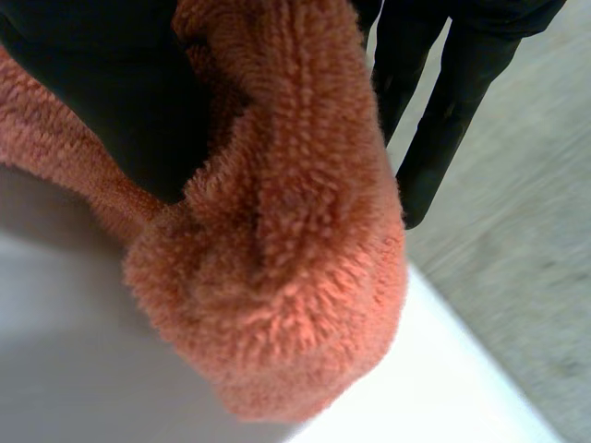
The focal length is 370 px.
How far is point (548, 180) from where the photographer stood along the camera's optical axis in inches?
20.97

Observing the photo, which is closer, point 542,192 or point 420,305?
point 420,305

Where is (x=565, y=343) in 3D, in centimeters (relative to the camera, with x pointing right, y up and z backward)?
(37.0, -17.0, -48.8)

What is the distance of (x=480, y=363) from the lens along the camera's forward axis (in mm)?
453

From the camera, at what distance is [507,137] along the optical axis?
573 millimetres

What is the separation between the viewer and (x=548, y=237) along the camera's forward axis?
0.520 meters

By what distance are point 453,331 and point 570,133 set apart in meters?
0.341

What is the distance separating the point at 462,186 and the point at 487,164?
0.050 m

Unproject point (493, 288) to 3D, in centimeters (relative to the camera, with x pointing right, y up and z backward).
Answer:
(30.4, -10.6, -54.6)

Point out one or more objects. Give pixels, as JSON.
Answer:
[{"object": "towel", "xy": [287, 250]}]

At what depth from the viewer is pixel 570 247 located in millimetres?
504

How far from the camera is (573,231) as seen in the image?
505 mm

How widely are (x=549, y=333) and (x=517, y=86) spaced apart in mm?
380

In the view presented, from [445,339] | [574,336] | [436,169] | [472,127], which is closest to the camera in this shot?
[436,169]

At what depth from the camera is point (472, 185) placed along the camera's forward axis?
1.937 feet

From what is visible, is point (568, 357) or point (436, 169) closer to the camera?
point (436, 169)

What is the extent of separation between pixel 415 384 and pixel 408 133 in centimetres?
50.9

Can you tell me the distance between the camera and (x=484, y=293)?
1.813 ft
